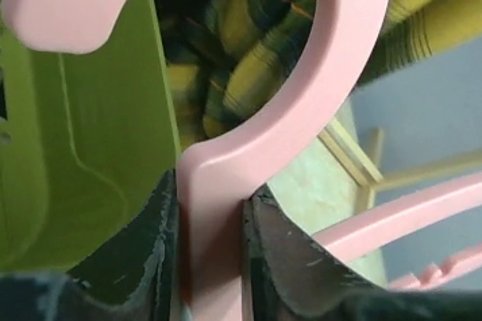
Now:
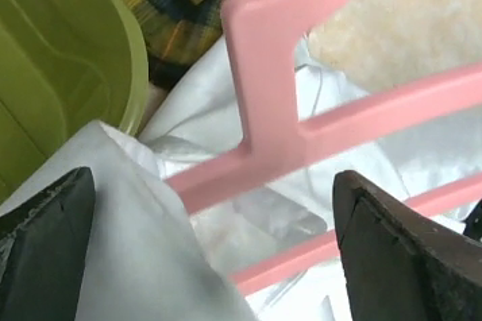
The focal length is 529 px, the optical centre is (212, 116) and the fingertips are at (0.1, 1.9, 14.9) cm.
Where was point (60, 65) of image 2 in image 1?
[74, 174]
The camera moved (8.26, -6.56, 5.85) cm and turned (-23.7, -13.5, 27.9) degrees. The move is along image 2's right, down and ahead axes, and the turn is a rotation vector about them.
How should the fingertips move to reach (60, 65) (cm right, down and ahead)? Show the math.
Match in image 1: (74, 174)
Lens distortion: small
Without the rotation = (74, 174) rotated by (23.7, 13.5, -27.9) degrees = (186, -12)
Shift in x = 186 - 60 = 126 px
Pixels from centre = 186 - 212 = -26 px
Depth = (focal length * move right - pixels from centre * move ahead) / shift = (529 * 8.26 - (-26) * 5.85) / 126 = (4369.54 - (-152.1)) / 126 = 4521.64 / 126 = 35.9 cm
Right of the camera = (x - centre x) * depth / focal length = (60 - 212) * 35.9 / 529 = -10.3 cm
Down from the camera = (y - centre y) * depth / focal length = (65 - 116) * 35.9 / 529 = -3.5 cm
Offset = (right, down, depth) - fingertips = (-10.3, -3.5, 35.9) - (0.1, 1.9, 14.9) = (-10.4, -5.4, 21.0) cm
Between the fingers? no
